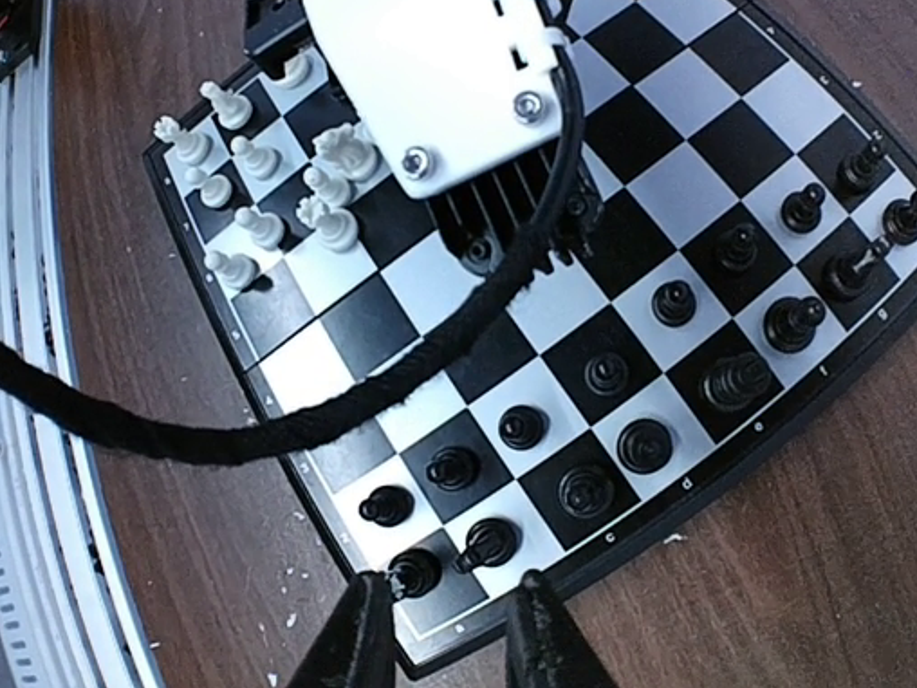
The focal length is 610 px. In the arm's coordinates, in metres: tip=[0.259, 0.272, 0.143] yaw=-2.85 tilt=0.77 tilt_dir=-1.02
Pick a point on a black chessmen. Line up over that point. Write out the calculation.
Black chessmen: at (793, 322)
Where the gripper would land: (531, 529)
Error right in the image: about 0.095 m
Error up in the image: about 0.061 m
Image right, in the arm's axes = (cos(yaw), sin(yaw)) = (cos(-2.85), sin(-2.85)) = (-0.958, -0.287)
Image up, in the arm's axes = (-sin(yaw), cos(yaw)) = (0.287, -0.958)
Move = error right * image right + error up * image up = 0.095 * (-0.958, -0.287) + 0.061 * (0.287, -0.958) = (-0.074, -0.086) m
Goal = tip + move = (0.259, 0.272) + (-0.074, -0.086) = (0.185, 0.186) m
Length of the move = sqrt((-0.074)^2 + (-0.086)^2) = 0.113 m
Lined up before the move (within 0.02 m)? 0.113 >= 0.02, so no
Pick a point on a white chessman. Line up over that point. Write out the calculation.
White chessman: at (231, 105)
Where the gripper would land: (531, 529)
Error right in the image: about -0.127 m
Error up in the image: about 0.184 m
Image right, in the arm's axes = (cos(yaw), sin(yaw)) = (cos(-2.85), sin(-2.85)) = (-0.958, -0.287)
Image up, in the arm's axes = (-sin(yaw), cos(yaw)) = (0.287, -0.958)
Move = error right * image right + error up * image up = -0.127 * (-0.958, -0.287) + 0.184 * (0.287, -0.958) = (0.174, -0.140) m
Goal = tip + move = (0.259, 0.272) + (0.174, -0.140) = (0.433, 0.132) m
Length of the move = sqrt(0.174^2 + (-0.140)^2) = 0.223 m
Lined up before the move (within 0.02 m)? 0.223 >= 0.02, so no
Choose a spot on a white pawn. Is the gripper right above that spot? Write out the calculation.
White pawn: at (262, 226)
Where the gripper would land: (531, 529)
Error right in the image: about -0.104 m
Error up in the image: about 0.120 m
Image right, in the arm's axes = (cos(yaw), sin(yaw)) = (cos(-2.85), sin(-2.85)) = (-0.958, -0.287)
Image up, in the arm's axes = (-sin(yaw), cos(yaw)) = (0.287, -0.958)
Move = error right * image right + error up * image up = -0.104 * (-0.958, -0.287) + 0.120 * (0.287, -0.958) = (0.134, -0.085) m
Goal = tip + move = (0.259, 0.272) + (0.134, -0.085) = (0.393, 0.187) m
Length of the move = sqrt(0.134^2 + (-0.085)^2) = 0.159 m
Lined up (within 0.02 m)? 0.159 >= 0.02, so no
